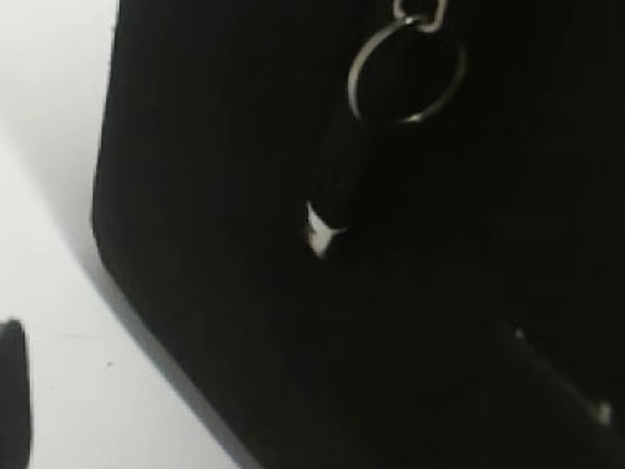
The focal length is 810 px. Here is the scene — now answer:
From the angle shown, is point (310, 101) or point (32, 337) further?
point (32, 337)

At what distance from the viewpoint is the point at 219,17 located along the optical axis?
166 mm

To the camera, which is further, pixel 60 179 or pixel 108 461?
pixel 60 179

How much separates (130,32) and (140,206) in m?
0.044

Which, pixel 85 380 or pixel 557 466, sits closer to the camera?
pixel 557 466

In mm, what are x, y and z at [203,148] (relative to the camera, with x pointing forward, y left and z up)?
(181, 25, 19)

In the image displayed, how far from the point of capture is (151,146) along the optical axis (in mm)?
191

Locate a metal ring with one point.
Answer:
(406,72)

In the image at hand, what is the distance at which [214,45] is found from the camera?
6.66 inches

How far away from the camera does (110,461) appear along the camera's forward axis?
195 mm

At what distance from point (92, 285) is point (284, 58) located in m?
0.104

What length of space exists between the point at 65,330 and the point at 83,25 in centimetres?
15.9

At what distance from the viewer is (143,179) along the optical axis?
197 mm

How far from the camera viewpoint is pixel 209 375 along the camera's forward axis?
20.5 cm

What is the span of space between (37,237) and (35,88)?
0.078 m

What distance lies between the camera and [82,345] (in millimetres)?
216

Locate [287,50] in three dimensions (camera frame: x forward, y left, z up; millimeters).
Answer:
(160, 5, 37)

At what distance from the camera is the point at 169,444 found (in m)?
0.201
